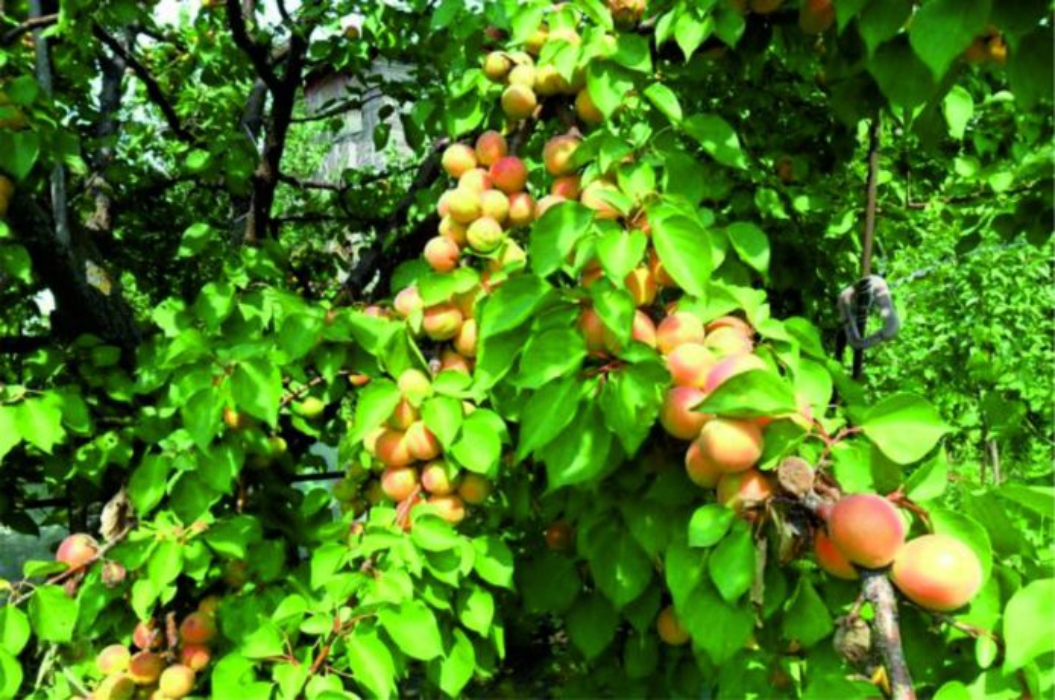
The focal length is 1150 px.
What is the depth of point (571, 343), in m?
0.754
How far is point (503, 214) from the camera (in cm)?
96.7
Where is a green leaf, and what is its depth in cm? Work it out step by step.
Location: (750, 395)
Edges: (697, 407), (793, 392)
Size in pixels = √((793 - 697)² + (407 - 392)²) = 97 px
True size ≈ 5.4 cm
Distance = focal length × true size / size in pixels = 1150 × 5.4 / 97 = 64.0 cm
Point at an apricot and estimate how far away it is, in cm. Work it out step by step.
Location: (937, 573)
Edges: (894, 564), (981, 582)
Size in pixels = √((981 - 894)² + (582 - 564)²) = 89 px
True size ≈ 4.7 cm
Distance = focal length × true size / size in pixels = 1150 × 4.7 / 89 = 60.7 cm
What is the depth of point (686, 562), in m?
0.702
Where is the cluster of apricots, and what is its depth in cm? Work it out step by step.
Location: (888, 547)
Edges: (826, 523), (978, 588)
Size in pixels = √((978 - 826)² + (588 - 523)²) = 165 px
True size ≈ 8.8 cm
Distance = focal length × true size / size in pixels = 1150 × 8.8 / 165 = 61.3 cm
